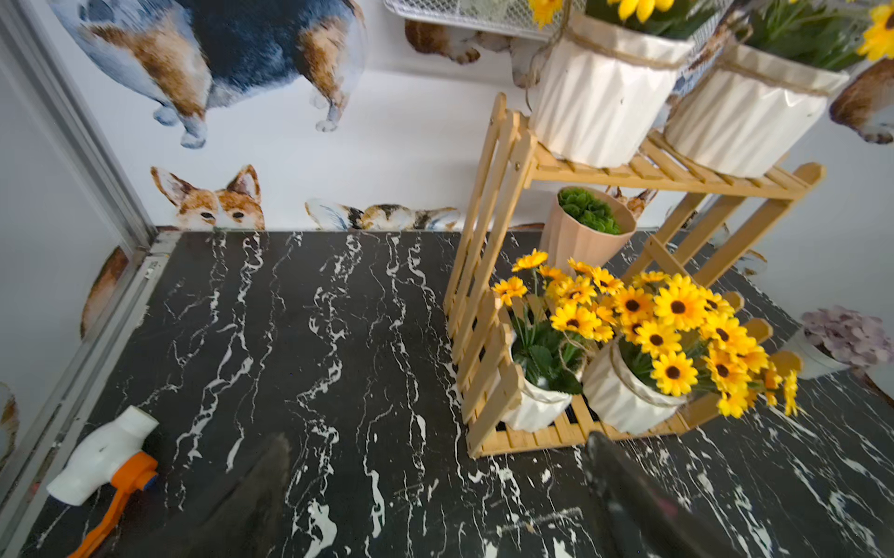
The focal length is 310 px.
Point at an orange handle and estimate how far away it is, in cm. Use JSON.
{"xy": [98, 535], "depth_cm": 25.2}
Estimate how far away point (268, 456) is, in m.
0.081
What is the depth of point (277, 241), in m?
0.525
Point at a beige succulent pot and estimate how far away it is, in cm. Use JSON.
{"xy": [569, 239], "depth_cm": 50.4}
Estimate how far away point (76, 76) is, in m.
0.368
